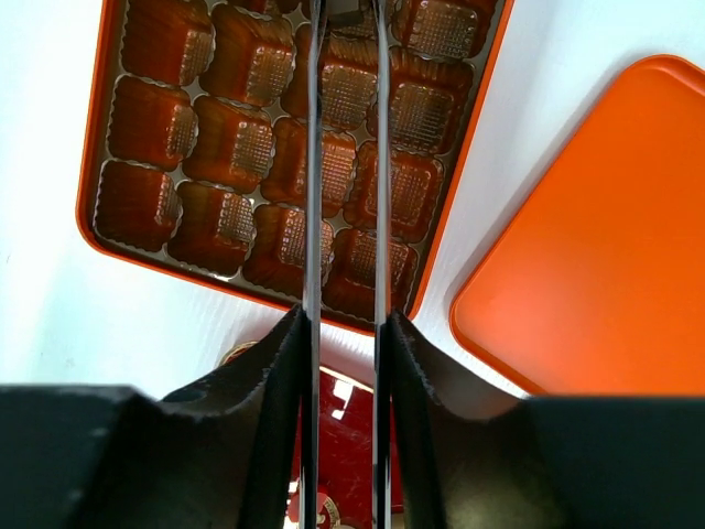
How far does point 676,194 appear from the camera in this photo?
22.9cm

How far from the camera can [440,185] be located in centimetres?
19.8

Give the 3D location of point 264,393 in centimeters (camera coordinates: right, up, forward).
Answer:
(-1.6, -2.3, 7.6)

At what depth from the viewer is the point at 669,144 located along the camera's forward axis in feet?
0.74

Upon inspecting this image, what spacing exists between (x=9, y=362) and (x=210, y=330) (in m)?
0.16

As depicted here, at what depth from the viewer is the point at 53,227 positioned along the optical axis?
11.33 inches

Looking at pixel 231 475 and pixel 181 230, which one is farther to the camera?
pixel 181 230

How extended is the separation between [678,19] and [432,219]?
0.17m

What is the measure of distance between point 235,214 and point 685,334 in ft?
0.88

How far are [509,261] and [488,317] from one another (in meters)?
0.04

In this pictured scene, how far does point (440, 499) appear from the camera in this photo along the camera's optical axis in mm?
66

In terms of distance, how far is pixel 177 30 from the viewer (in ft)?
0.77

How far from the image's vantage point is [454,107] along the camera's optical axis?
0.753 feet

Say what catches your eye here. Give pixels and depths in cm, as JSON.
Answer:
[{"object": "orange lid", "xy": [595, 243], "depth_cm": 23.9}, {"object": "orange box", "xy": [143, 121], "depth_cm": 23.4}]

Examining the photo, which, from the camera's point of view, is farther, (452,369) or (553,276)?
(553,276)

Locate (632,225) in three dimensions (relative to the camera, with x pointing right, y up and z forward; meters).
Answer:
(0.153, 0.021, 0.234)

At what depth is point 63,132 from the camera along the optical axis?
276 mm

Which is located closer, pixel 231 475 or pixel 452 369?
pixel 231 475
